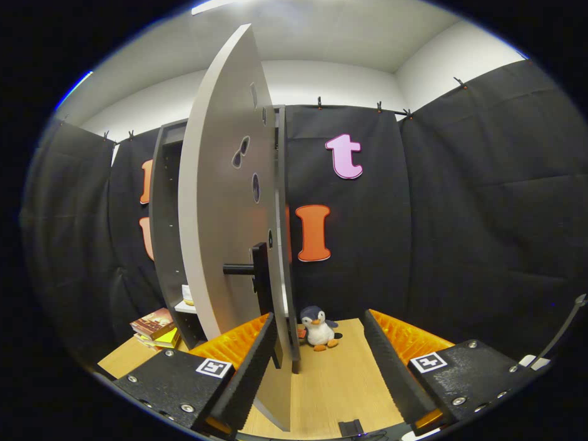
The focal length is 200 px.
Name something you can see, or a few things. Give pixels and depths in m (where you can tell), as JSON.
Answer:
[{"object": "wooden floor", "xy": [344, 379], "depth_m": 0.472}, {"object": "dark handle", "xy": [250, 269]}, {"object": "small plush penguin", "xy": [318, 329], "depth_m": 0.708}, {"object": "shoe cabinet door", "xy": [219, 229]}]

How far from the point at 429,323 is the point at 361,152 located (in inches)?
39.49

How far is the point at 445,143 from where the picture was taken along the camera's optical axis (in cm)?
64.6

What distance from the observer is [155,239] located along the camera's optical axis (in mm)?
459

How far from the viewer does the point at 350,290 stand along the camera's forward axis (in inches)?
35.91

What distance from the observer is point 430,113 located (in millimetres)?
691

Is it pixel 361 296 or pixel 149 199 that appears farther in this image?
pixel 361 296

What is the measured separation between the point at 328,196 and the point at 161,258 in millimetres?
726

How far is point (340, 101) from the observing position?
1025 millimetres

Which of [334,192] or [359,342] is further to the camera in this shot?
[334,192]

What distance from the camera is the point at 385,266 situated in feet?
2.927

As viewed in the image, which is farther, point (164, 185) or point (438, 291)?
point (438, 291)

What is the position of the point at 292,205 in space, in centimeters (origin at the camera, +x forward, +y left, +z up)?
(92.2, 0.8, 7.8)

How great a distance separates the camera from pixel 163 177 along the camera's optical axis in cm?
49.6

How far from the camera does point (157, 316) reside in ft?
2.197

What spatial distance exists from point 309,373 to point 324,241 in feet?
2.116

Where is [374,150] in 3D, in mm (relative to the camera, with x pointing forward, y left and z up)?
(905, -385, 404)

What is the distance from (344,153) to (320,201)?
0.964 ft
